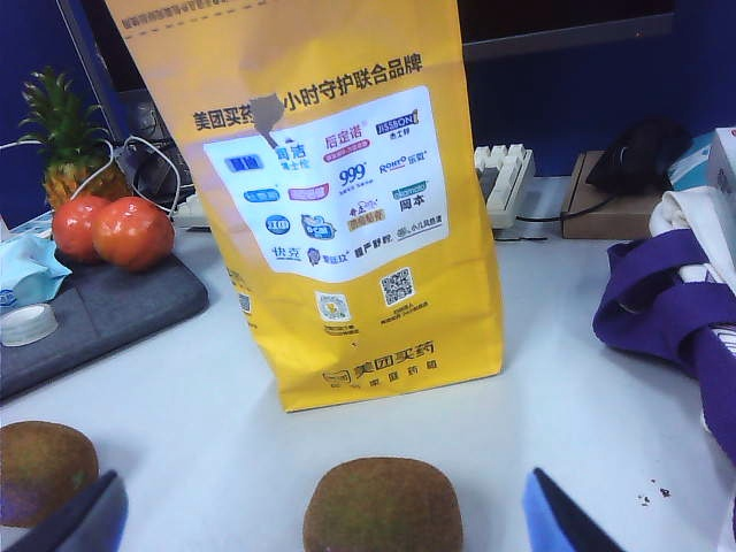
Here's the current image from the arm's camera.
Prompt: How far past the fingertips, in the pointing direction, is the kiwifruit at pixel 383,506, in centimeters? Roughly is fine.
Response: 8 centimeters

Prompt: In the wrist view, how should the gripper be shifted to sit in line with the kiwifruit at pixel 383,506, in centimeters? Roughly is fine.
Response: right: 1 centimeter, down: 12 centimeters

